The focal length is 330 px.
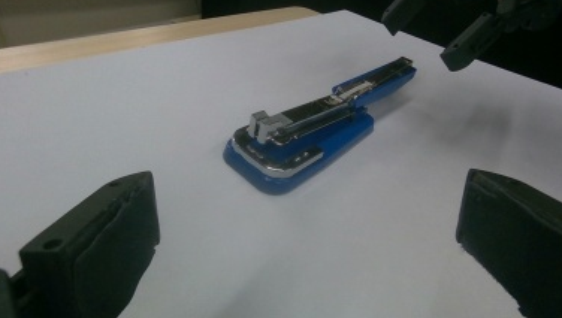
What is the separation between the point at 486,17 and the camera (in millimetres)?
228

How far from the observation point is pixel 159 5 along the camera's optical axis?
150.5 cm

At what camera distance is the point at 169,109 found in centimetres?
26.1

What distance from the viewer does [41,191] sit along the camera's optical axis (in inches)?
7.13

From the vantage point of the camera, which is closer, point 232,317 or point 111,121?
point 232,317

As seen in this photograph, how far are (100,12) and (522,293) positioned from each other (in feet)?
5.396

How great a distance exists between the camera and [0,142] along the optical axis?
204 mm

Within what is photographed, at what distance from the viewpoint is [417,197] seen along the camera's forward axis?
0.757 ft

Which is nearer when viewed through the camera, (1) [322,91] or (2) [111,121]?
(2) [111,121]

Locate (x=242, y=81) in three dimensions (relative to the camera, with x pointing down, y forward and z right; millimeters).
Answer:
(-76, 319, -38)

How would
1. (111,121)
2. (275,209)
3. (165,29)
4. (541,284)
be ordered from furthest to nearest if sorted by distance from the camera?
(165,29) → (111,121) → (275,209) → (541,284)

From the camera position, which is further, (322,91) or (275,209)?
(322,91)

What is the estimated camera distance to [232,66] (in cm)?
34.2

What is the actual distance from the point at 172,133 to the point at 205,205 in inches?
2.92

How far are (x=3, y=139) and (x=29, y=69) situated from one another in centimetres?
9.8

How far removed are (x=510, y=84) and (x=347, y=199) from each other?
0.369m

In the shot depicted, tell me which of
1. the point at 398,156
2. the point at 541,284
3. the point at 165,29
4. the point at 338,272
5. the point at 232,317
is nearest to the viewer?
the point at 541,284

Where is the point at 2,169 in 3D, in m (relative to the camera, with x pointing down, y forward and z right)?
(0.006, 0.188, -0.166)

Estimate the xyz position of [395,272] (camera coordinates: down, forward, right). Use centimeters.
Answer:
(6.3, 17.9, 6.3)

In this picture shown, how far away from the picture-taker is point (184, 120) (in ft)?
0.834

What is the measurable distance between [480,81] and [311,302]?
0.408 meters

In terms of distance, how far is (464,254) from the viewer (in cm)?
19.7

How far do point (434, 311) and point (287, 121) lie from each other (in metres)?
0.137
